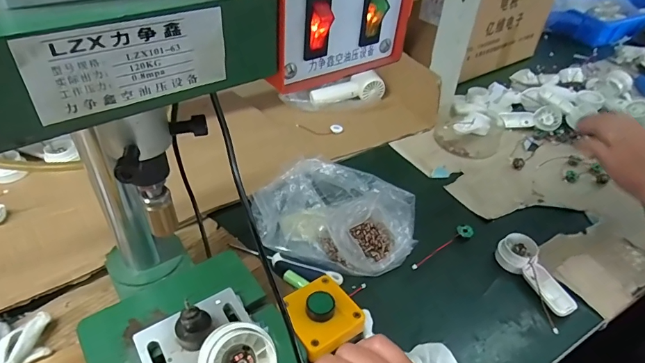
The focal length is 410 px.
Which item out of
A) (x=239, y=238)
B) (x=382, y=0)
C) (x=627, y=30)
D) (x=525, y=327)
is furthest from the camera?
(x=627, y=30)

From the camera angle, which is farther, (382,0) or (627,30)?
(627,30)

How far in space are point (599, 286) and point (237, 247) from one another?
45.0cm

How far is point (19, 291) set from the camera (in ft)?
1.471

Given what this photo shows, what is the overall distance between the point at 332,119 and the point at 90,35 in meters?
0.646

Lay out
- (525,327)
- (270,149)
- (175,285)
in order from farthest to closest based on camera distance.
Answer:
(270,149)
(525,327)
(175,285)

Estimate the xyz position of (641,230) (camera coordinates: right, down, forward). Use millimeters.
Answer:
(461, 71, 591)

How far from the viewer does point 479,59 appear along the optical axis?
3.032 feet

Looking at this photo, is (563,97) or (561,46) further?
(561,46)

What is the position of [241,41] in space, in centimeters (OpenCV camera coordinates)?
(-3.4, -5.8, 17.0)

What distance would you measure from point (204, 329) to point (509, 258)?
37.6 cm

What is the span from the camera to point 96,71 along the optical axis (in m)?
0.142

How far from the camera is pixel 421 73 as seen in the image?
74.6cm

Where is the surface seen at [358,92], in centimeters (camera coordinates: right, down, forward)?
(7.3, -17.6, 81.4)

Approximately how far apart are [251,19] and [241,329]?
18.7cm

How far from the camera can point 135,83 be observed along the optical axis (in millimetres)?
153

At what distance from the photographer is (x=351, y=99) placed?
82.5 cm

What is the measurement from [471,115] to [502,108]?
0.092 meters

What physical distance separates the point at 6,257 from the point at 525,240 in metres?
0.635

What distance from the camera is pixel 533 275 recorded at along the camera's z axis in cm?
50.1

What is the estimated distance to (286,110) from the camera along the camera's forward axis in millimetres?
779

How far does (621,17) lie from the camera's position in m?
1.184

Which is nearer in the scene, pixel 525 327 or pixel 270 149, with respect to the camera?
pixel 525 327
